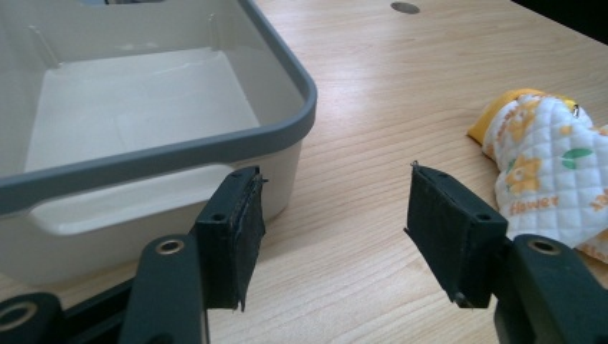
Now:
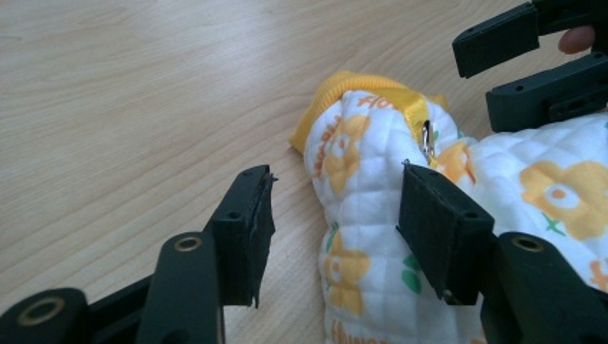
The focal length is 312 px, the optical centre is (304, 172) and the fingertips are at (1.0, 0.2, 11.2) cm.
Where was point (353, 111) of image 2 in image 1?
[529, 99]
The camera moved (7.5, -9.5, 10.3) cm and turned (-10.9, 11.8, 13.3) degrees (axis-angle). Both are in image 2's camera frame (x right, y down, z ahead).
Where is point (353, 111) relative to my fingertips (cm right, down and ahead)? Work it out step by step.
Match in image 1: (529, 99)
Lens distortion: small
Without the rotation = (529, 99) rotated by (10.9, -11.8, -13.3) degrees = (428, 3)
Disparity in y = 3 - 111 = -108 px
Pixels from centre = 3 - 172 = -169 px
Depth = (focal length * move down - pixels from centre * move ahead) / disparity = (312 * (-9.5) - (-169) * 10.3) / (-108) = (-2964 - (-1740.7)) / (-108) = -1223.3 / (-108) = 11.3 cm
Right of the camera = (x - centre x) * depth / focal length = (353 - 304) * 11.3 / 312 = 1.8 cm
Down from the camera = (y - centre y) * depth / focal length = (111 - 172) * 11.3 / 312 = -2.2 cm
Offset = (right, down, depth) - fingertips = (1.8, -2.2, 11.3) - (1.0, 0.2, 11.2) = (0.8, -2.4, 0.1) cm
If I closed now, would that point be between the fingertips? no
